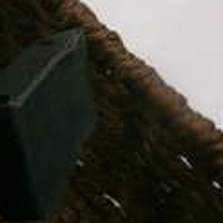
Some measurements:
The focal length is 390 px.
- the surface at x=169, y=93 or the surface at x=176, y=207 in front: The surface at x=169, y=93.
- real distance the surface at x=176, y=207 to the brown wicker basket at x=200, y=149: 0.043m.
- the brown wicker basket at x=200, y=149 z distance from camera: 0.105m.
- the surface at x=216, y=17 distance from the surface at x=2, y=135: 0.245m.
